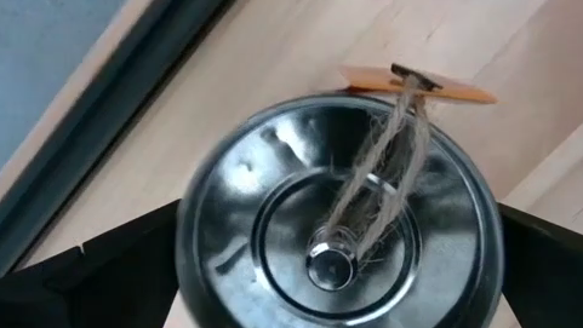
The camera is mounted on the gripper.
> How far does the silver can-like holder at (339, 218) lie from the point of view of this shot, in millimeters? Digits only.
87
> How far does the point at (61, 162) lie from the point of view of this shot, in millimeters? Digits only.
177
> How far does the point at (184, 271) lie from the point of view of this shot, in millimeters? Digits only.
92
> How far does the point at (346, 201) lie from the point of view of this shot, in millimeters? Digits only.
86
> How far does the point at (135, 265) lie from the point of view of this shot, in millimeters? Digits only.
78
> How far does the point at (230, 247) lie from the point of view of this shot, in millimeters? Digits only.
92
